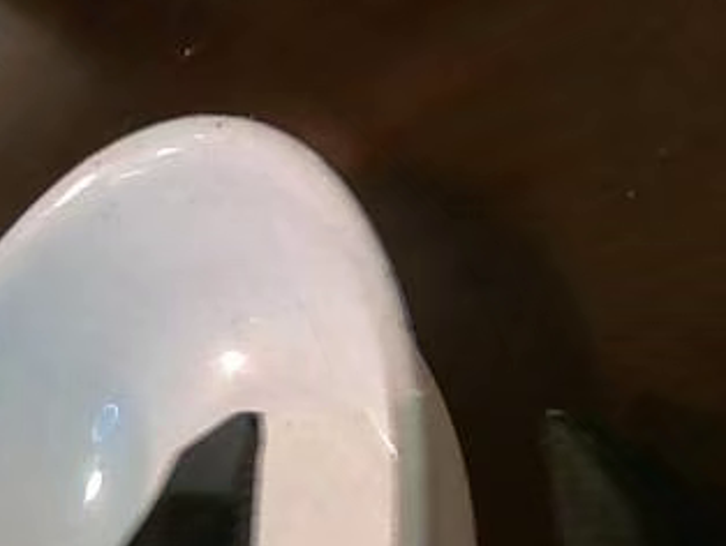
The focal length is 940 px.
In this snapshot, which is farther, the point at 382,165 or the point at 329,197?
the point at 382,165

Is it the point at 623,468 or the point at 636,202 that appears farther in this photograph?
the point at 636,202

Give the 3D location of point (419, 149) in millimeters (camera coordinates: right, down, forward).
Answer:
(10, -22, 172)

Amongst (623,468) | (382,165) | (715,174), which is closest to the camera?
(623,468)

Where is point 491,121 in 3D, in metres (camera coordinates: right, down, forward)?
(0.022, -0.026, 0.162)

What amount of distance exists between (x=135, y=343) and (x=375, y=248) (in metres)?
0.087

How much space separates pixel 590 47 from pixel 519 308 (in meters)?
0.044

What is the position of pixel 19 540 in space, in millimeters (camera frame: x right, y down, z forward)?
(-67, 52, 177)

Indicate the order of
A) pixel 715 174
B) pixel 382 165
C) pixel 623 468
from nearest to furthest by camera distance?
pixel 623 468, pixel 715 174, pixel 382 165

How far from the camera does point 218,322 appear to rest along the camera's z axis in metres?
0.157

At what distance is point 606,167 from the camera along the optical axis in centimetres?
14.1

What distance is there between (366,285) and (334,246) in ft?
0.034

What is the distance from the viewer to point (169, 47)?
10.18 inches

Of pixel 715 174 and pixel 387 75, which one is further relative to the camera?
pixel 387 75

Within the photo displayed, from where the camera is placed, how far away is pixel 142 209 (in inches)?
6.08

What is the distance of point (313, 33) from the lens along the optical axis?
21.1cm

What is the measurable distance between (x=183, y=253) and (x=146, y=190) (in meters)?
0.012

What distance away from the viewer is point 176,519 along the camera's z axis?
0.078 metres

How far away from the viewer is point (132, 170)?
15.0cm

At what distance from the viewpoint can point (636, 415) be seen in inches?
4.86

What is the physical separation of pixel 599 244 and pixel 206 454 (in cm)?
7.2

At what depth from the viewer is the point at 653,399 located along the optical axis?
123 millimetres

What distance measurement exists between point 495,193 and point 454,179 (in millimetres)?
11
